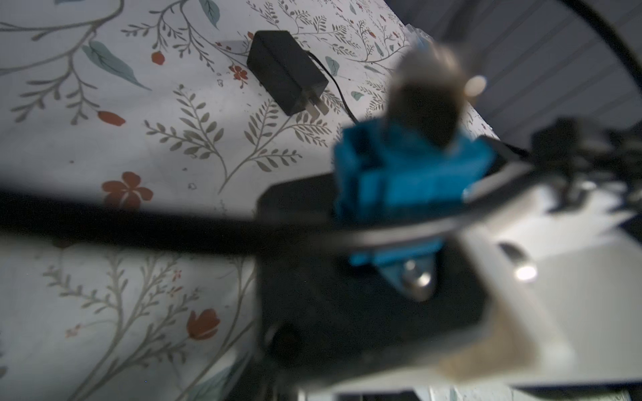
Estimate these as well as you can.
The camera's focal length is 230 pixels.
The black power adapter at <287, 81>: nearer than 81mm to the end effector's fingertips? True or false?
false

